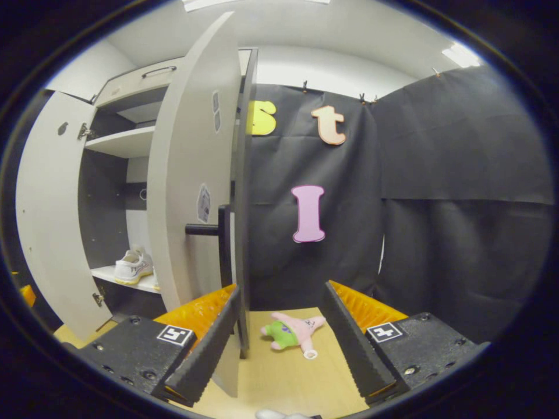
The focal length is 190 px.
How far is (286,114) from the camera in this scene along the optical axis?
89.2 cm

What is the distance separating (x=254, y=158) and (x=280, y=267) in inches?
25.63

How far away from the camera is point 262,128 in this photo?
0.894m

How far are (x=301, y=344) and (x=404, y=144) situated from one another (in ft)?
3.535

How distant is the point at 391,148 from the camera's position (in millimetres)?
776

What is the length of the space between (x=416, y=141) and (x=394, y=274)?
2.488ft

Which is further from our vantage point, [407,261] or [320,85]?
[320,85]

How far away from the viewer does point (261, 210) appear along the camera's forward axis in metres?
0.914

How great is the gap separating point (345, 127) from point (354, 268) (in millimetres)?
908

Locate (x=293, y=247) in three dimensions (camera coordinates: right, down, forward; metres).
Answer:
(0.073, 0.220, 0.924)

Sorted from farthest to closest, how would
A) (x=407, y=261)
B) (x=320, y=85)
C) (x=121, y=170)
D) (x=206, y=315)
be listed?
(x=320, y=85)
(x=407, y=261)
(x=121, y=170)
(x=206, y=315)

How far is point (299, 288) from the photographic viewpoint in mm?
936

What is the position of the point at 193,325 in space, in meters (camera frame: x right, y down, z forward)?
(-0.047, 0.072, 0.075)

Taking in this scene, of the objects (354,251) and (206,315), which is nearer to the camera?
(206,315)

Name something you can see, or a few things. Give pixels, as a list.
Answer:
- wooden floor [279,378]

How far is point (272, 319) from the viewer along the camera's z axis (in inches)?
29.77

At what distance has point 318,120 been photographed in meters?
0.898

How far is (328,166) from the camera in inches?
36.04
